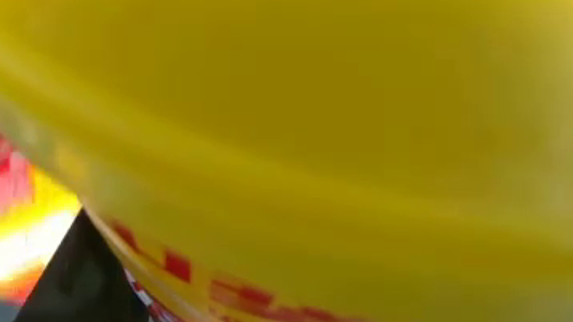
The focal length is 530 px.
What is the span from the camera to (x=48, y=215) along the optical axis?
0.263m

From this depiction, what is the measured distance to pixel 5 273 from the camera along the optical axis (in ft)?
0.772

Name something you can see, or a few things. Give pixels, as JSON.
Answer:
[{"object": "yellow lid", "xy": [327, 79]}]

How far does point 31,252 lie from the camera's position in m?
0.246

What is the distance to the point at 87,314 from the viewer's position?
76mm
